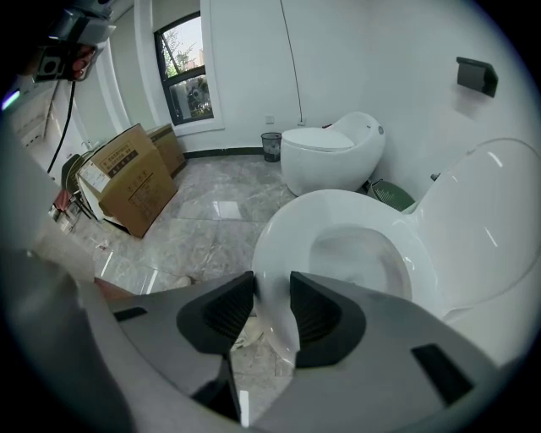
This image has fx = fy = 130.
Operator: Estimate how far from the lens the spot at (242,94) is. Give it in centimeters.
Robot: The camera is 103.0 centimeters from the spot at (242,94).
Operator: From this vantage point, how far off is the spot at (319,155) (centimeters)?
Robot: I'd say 64.5 centimeters.
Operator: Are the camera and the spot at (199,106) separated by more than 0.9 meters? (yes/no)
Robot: yes
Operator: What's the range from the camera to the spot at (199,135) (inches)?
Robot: About 53.9 inches from the camera.
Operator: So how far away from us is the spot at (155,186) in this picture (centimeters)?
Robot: 82.8 centimeters.
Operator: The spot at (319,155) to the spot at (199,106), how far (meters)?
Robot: Looks like 1.750 meters.
